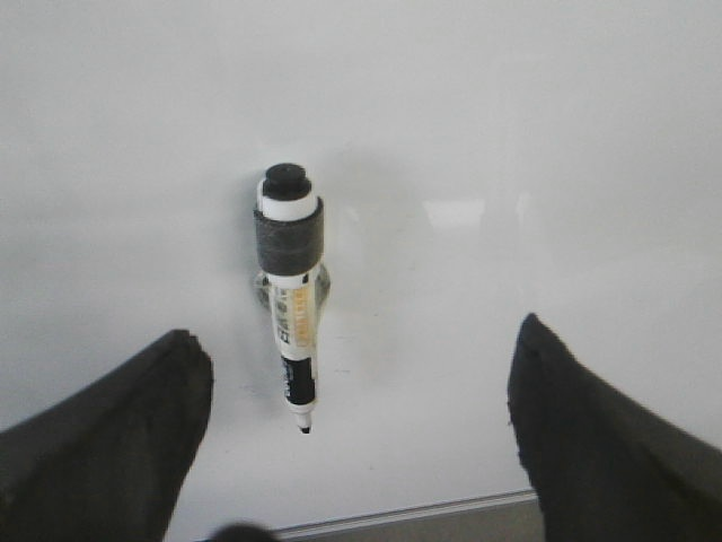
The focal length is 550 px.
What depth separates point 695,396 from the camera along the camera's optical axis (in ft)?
1.15

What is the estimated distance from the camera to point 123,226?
214 mm

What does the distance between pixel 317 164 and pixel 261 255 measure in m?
0.04

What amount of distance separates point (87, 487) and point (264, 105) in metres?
0.14

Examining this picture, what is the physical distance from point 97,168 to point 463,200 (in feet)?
0.46

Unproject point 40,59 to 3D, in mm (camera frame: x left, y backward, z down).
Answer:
(99, -172, -57)

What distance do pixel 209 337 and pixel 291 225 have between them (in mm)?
94

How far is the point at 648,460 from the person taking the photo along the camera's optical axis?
72 mm

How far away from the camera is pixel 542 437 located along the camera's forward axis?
0.324 feet

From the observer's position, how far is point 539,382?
0.10 m

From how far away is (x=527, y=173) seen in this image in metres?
0.22

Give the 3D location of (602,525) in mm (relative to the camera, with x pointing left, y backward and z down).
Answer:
(-35, -80, 40)

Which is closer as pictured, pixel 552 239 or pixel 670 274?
pixel 552 239

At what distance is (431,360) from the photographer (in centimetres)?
29.2

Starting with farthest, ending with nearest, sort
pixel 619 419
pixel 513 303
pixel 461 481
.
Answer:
pixel 461 481 → pixel 513 303 → pixel 619 419

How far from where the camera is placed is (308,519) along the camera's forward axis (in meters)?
0.38

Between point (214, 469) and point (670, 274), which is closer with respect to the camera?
point (670, 274)

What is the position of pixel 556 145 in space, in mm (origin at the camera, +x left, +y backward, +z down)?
(-76, -218, -39)

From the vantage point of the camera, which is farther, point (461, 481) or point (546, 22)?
point (461, 481)

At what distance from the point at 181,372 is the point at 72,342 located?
6.83 inches

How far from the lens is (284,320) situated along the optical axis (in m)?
0.22

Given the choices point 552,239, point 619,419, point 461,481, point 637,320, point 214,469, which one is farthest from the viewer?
point 461,481

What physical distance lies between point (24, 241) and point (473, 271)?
185 mm
